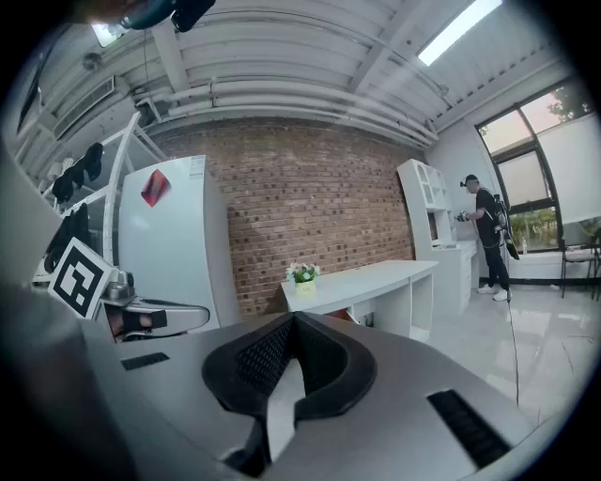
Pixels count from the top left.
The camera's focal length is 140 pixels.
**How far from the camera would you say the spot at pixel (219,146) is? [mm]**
1141 mm, roughly.

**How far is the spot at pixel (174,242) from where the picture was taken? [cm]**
It's 50.6 cm away.

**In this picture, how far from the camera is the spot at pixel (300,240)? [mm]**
It's about 1273 mm away.

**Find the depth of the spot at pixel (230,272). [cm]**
About 97.3 cm.

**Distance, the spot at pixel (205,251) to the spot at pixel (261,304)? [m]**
Around 0.792 m, point to point.

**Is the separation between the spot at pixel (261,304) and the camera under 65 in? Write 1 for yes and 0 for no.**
1

